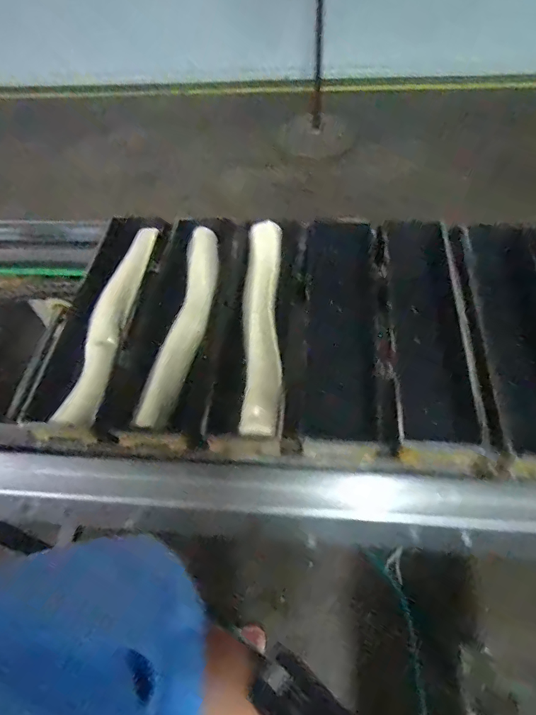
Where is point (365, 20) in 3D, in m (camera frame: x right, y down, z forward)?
(0.428, -1.482, 1.983)

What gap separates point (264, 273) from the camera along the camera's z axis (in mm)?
690

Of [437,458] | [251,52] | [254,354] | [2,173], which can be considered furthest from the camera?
[251,52]

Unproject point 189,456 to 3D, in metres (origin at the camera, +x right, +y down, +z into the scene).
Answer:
(-0.095, 0.120, 0.545)

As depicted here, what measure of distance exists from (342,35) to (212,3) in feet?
1.98

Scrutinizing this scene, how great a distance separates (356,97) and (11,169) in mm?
1746

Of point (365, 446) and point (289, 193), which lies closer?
point (365, 446)

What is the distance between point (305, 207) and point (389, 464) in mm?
2006

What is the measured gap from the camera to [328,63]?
6.934ft

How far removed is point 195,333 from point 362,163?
1.81m

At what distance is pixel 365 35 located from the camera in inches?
80.41

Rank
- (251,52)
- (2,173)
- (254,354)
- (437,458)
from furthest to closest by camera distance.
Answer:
(251,52), (2,173), (254,354), (437,458)

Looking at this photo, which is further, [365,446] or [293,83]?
[293,83]

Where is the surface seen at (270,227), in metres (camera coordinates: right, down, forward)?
(0.004, -0.204, 0.706)

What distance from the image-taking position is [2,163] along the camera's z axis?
0.70 meters

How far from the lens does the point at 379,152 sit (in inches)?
81.78

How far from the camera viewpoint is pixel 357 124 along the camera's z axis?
2.03 meters

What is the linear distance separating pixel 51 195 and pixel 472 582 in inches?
38.74

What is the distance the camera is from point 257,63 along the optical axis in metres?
2.07

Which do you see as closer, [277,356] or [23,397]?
[277,356]

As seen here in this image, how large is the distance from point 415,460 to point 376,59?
86.93 inches

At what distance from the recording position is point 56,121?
852 mm

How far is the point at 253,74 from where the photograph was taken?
2098mm
